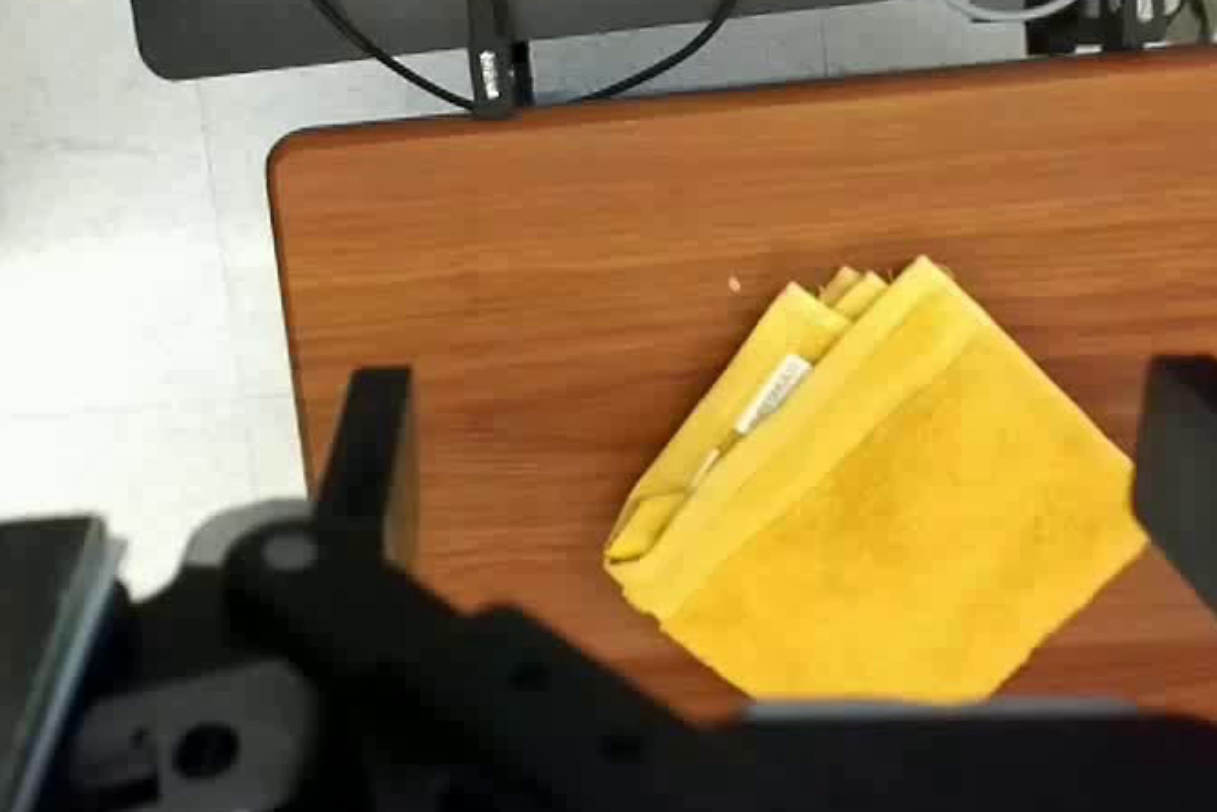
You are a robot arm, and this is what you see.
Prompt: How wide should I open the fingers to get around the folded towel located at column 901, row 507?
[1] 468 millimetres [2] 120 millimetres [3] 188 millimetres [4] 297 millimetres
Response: [3] 188 millimetres

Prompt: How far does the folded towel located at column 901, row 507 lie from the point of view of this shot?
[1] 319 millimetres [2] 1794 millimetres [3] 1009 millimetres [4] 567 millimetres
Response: [4] 567 millimetres

